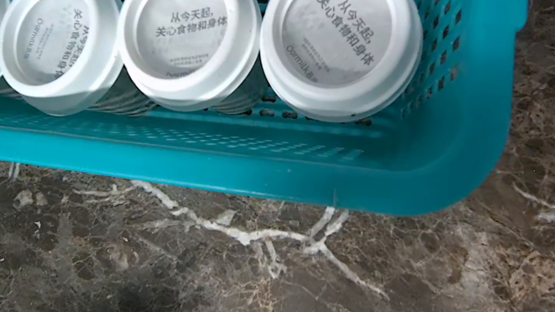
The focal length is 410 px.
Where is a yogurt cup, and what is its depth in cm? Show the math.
Location: (343, 22)
Opposite edges: (261, 38), (421, 38)
Span in the image = 421 - 261 = 160 px
Actual span ≈ 7.1 cm
Depth = focal length × actual span / span in the image = 410 × 7.1 / 160 = 18.2 cm
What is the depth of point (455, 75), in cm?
15.1
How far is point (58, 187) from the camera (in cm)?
28.9
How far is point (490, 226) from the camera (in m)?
0.221
